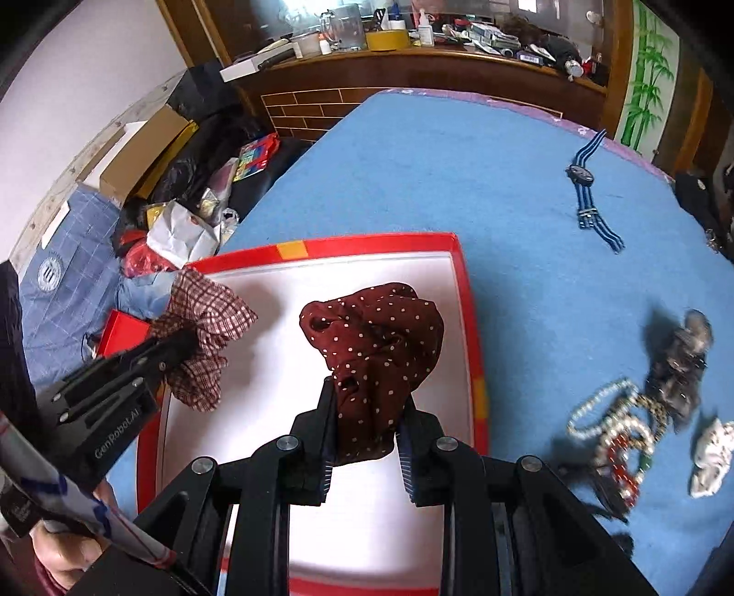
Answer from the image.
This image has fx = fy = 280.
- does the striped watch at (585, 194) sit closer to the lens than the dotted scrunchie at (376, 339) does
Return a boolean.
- false
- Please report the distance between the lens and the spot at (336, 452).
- The depth is 88mm.
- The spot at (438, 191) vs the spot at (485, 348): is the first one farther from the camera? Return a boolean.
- true
